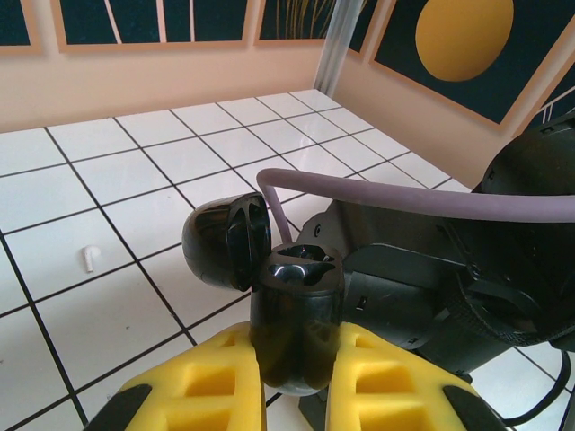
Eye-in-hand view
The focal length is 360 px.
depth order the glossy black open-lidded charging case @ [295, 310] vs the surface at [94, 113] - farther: the surface at [94, 113]
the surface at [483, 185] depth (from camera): 18.1 cm
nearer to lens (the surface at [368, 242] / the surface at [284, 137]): the surface at [368, 242]
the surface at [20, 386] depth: 27.4 cm
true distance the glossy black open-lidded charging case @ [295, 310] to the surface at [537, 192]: 12.8 cm
